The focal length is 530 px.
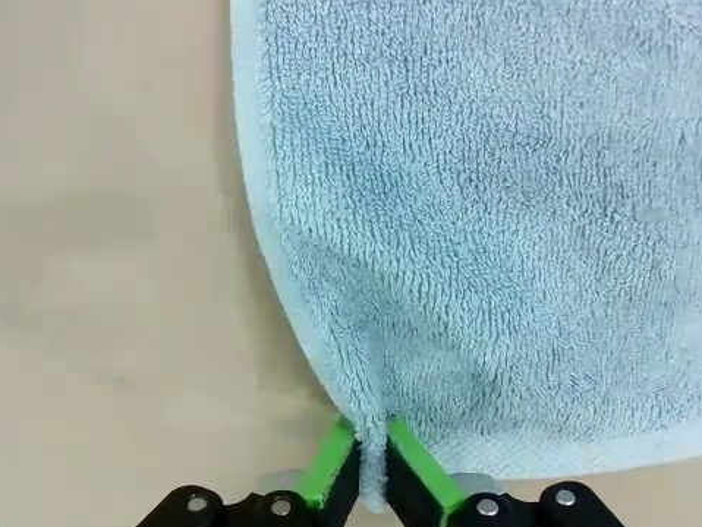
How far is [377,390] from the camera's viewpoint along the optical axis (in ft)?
0.436

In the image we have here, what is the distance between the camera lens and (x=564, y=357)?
0.420ft

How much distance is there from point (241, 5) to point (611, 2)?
0.087 metres

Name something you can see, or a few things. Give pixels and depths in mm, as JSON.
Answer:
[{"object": "towel", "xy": [548, 177], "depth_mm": 116}]

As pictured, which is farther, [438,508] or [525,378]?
[525,378]

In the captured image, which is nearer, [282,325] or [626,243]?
[626,243]

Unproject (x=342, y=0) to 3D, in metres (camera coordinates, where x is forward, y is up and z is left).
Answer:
(0.108, 0.059, 0.002)

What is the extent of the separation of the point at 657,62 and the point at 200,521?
14.3 centimetres

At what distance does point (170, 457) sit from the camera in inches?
6.26

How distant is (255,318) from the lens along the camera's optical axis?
0.464ft

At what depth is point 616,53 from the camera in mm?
106

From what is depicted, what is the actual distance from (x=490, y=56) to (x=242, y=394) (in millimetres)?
113

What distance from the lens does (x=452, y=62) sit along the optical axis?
11.0 cm

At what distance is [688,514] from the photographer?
15.6 centimetres

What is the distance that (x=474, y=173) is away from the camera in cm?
11.7

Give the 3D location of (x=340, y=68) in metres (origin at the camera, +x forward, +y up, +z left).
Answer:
(0.112, 0.044, 0.003)

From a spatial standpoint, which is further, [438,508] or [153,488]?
[153,488]

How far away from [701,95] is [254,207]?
115 mm
